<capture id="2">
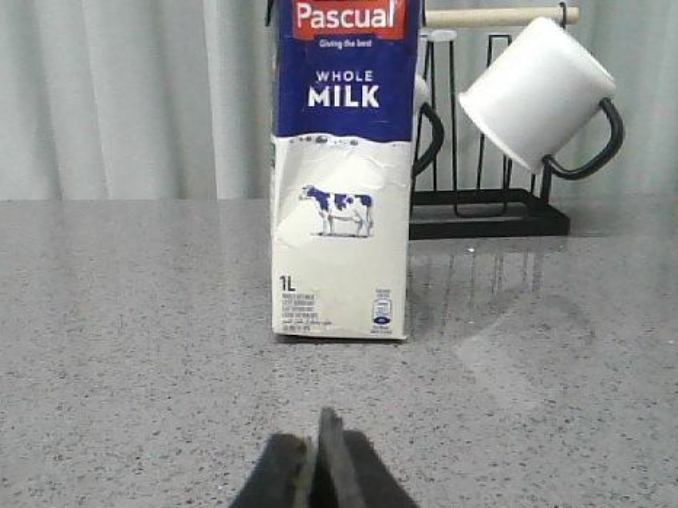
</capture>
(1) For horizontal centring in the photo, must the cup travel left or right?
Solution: left
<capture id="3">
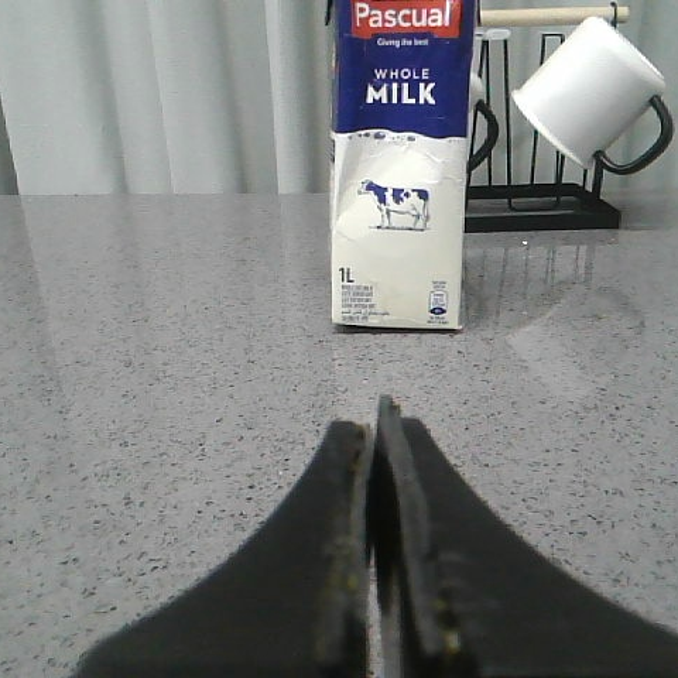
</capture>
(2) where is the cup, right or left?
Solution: right
